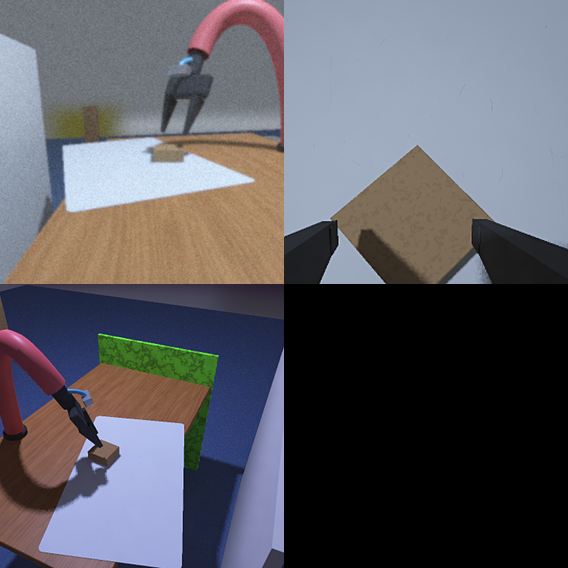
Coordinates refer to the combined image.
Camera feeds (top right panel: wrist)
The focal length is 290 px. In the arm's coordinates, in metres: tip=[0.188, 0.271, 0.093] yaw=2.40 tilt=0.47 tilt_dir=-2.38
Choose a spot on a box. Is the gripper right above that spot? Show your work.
Box: at (411, 225)
Spot straight below the gripper: (403, 239)
Offset right in the picture ≈ 0.006 m
Offset up in the picture ≈ 0.010 m
Picture right, in the arm's axes = (cos(yaw), sin(yaw)) = (cos(2.40), sin(2.40)) = (-0.737, 0.675)
Picture up, in the arm's axes = (-sin(yaw), cos(yaw)) = (-0.675, -0.737)
Move = offset right * picture right + offset up * picture up = 0.006 * (-0.737, 0.675) + 0.010 * (-0.675, -0.737) = (-0.011, -0.003) m
Goal = tip + move = (0.188, 0.271) + (-0.011, -0.003) = (0.177, 0.268) m
Length of the move = sqrt((-0.011)^2 + (-0.003)^2) = 0.011 m
Lined up (within 0.02 m)? 0.011 < 0.02, so yes
